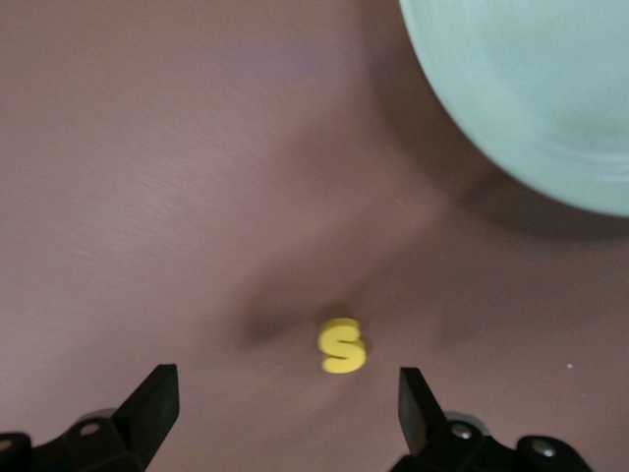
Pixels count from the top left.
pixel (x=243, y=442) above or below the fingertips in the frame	Below.
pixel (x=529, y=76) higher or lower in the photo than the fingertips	Higher.
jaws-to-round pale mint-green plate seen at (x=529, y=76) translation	Right by 9.5 centimeters, up by 12.4 centimeters and back by 0.1 centimeters.
